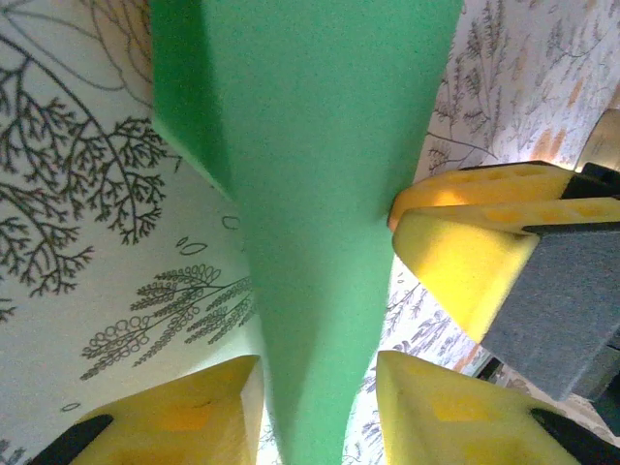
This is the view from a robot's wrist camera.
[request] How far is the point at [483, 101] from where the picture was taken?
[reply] 15.9 cm
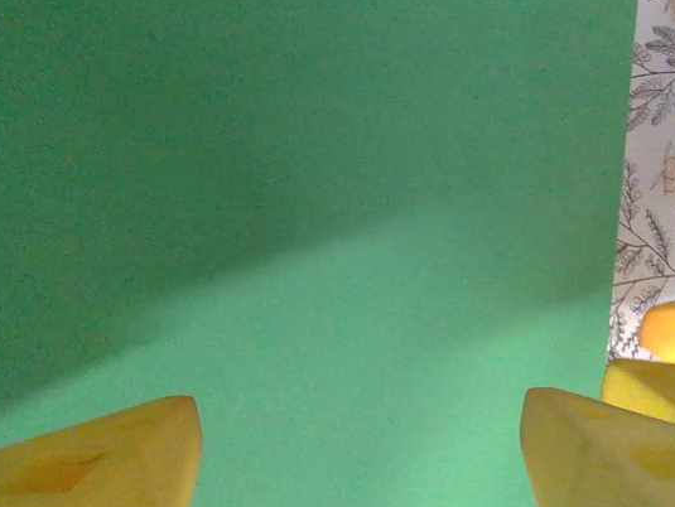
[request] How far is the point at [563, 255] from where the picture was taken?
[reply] 16.6 cm
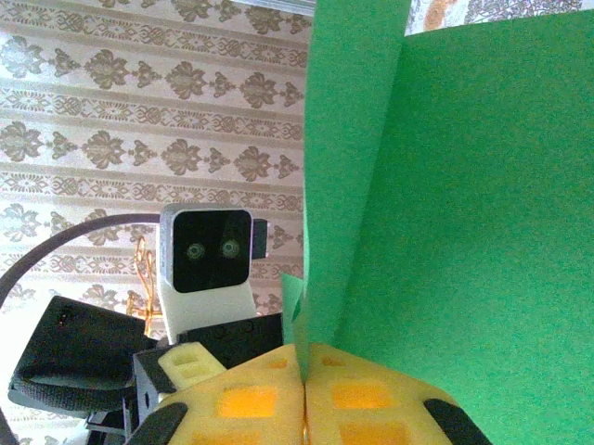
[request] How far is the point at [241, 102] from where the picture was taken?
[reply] 69.9 cm
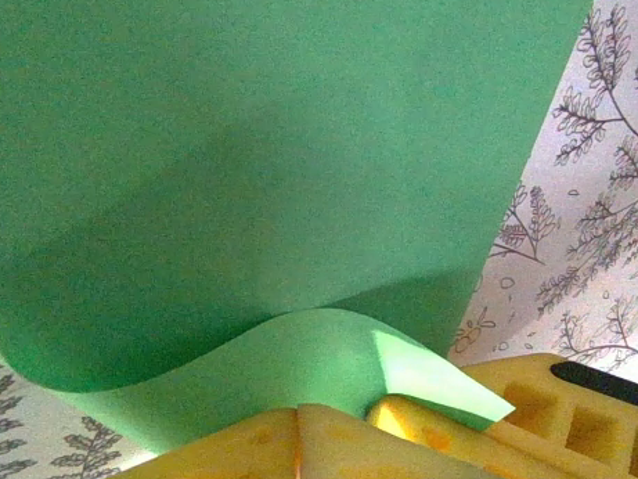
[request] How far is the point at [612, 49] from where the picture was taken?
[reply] 11.8 cm
